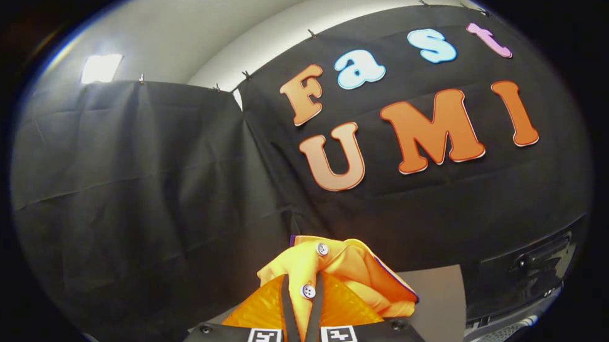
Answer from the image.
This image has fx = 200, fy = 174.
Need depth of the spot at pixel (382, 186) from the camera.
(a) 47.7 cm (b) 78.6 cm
(b)

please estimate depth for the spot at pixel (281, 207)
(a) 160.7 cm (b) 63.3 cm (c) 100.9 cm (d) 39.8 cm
(c)

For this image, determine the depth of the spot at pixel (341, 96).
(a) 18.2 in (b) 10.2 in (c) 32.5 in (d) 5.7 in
(c)

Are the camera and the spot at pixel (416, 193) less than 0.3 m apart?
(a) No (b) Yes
(a)

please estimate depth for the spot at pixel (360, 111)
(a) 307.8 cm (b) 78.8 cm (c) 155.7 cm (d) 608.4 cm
(b)

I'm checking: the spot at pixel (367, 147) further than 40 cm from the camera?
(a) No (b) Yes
(b)

